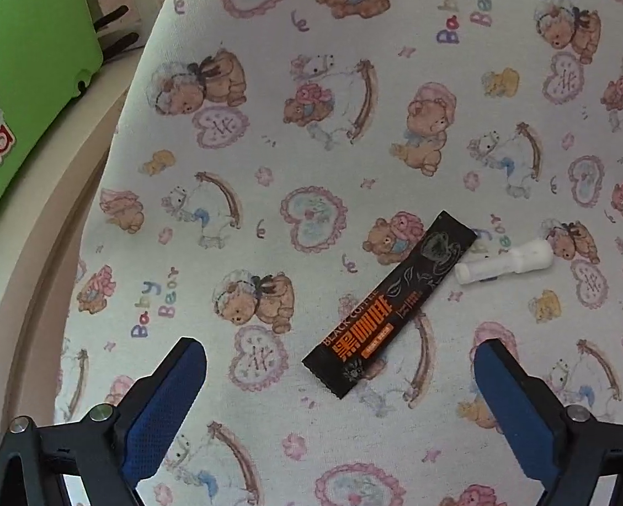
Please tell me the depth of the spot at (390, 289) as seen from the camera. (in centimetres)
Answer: 13.6
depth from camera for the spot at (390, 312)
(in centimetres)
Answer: 13.2
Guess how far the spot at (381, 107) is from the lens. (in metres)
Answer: 0.144
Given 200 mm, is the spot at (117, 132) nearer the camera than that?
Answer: yes
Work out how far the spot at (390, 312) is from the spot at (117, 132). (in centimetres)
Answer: 13.7
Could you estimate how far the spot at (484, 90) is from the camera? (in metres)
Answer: 0.128
